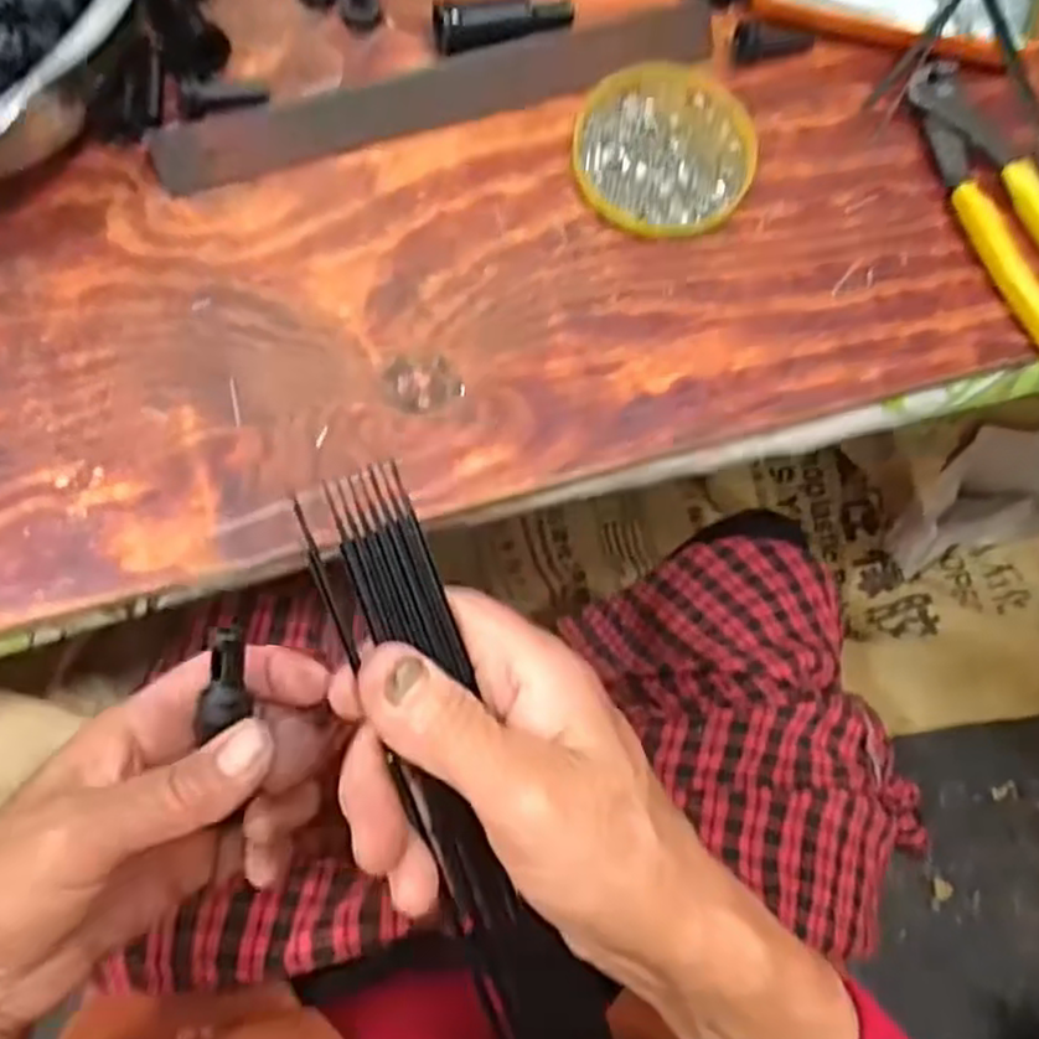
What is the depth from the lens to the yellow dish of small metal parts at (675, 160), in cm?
41.8
